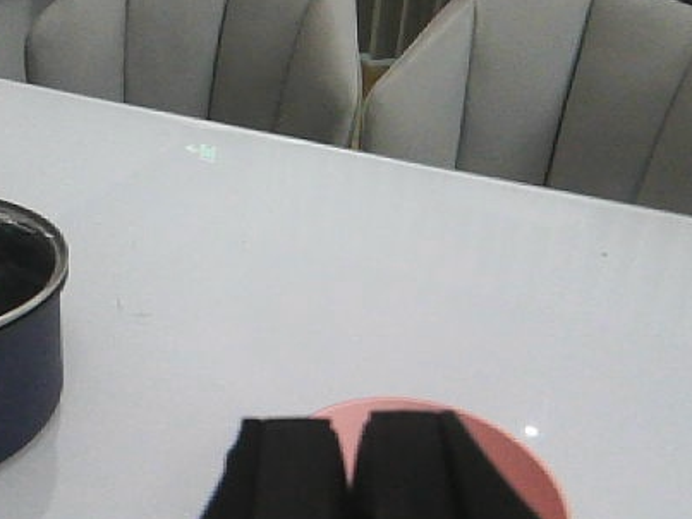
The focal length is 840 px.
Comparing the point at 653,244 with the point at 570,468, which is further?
the point at 653,244

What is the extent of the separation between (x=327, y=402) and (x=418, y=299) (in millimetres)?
153

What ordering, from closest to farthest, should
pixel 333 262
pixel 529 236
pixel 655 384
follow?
1. pixel 655 384
2. pixel 333 262
3. pixel 529 236

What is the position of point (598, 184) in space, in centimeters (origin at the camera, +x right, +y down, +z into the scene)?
(32.6, -9.7, 109.1)

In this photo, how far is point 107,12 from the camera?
118.1 centimetres

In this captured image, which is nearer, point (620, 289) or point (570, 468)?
point (570, 468)

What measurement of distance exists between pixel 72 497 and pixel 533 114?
0.844m

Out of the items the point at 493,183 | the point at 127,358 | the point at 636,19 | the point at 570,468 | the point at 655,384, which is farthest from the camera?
the point at 636,19

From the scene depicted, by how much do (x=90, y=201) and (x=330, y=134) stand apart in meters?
0.416

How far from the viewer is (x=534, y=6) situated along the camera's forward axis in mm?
1099

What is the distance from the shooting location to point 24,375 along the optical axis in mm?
428

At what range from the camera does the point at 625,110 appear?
41.75 inches

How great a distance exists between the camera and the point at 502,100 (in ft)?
3.641

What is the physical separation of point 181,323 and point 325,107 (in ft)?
1.876

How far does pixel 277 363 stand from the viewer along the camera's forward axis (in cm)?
55.0

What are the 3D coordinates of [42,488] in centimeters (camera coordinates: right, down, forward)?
(-15.5, 11.7, 43.3)

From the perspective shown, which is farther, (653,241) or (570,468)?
(653,241)

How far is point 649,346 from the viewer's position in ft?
2.022

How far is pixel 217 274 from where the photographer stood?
64.7cm

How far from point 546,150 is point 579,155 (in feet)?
0.145

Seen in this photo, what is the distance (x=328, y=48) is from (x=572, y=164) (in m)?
0.354

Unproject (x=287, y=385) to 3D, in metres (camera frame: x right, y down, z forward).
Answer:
(-0.037, 0.080, 0.530)

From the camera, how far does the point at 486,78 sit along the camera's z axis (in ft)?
3.626
